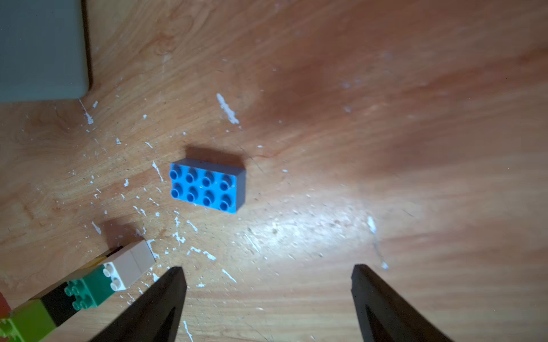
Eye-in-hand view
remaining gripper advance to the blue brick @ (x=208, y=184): 2.9 inches.
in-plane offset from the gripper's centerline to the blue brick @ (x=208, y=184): 2.0 inches to the left and 0.2 inches up.
